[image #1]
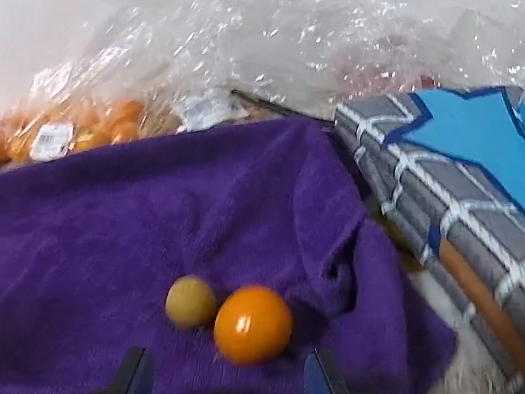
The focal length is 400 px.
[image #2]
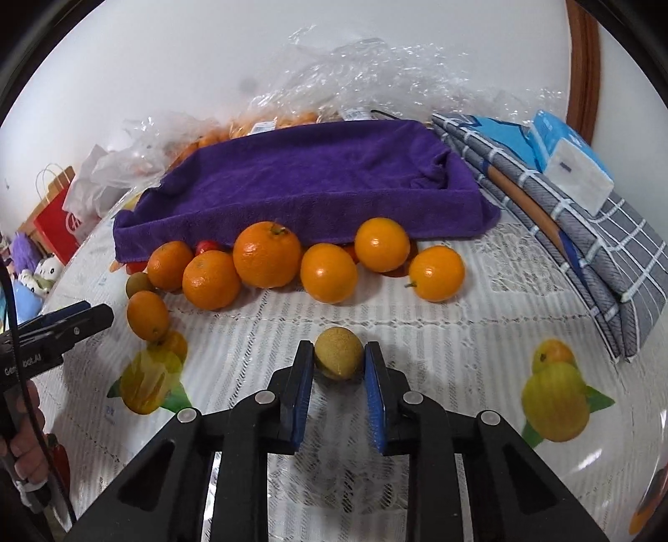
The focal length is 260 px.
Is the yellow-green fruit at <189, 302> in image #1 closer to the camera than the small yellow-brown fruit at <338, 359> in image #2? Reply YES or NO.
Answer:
NO
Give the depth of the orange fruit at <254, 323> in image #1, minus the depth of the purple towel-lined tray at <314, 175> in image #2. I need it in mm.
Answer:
-95
